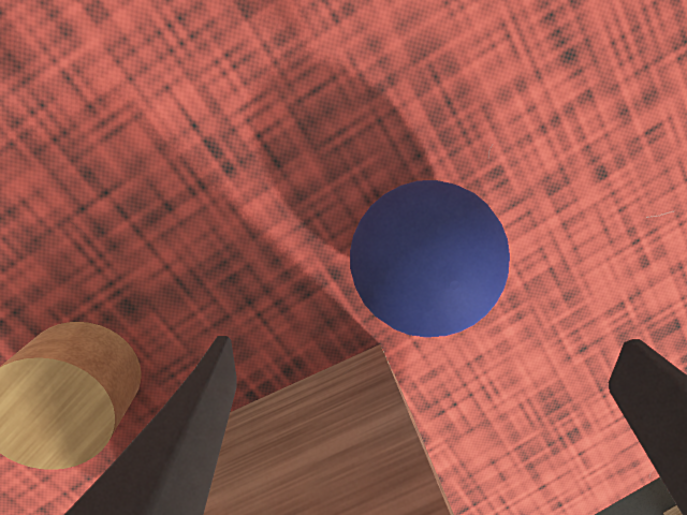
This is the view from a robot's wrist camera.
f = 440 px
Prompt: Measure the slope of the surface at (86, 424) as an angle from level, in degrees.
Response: Approximately 0 deg.

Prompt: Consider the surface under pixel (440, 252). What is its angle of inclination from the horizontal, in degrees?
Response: Approximately 23 deg.

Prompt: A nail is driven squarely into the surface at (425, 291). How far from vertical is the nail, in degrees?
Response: Approximately 21 deg.

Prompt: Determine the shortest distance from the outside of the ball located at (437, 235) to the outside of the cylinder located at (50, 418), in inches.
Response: Approximately 4 inches.

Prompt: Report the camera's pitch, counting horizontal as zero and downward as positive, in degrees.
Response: Approximately 72 deg.

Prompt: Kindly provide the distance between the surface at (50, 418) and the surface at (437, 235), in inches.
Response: Approximately 6 inches.

